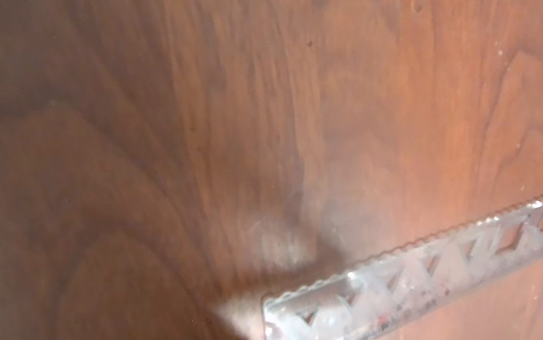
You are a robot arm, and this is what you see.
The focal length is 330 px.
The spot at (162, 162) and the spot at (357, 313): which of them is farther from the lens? The spot at (357, 313)
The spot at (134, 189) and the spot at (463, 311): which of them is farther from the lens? The spot at (463, 311)
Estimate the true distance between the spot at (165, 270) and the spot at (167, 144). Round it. 0.03 m
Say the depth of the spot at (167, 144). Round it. 0.08 m
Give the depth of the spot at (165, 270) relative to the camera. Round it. 0.09 m
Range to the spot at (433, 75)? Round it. 0.09 m
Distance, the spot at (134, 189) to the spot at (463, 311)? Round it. 0.14 m
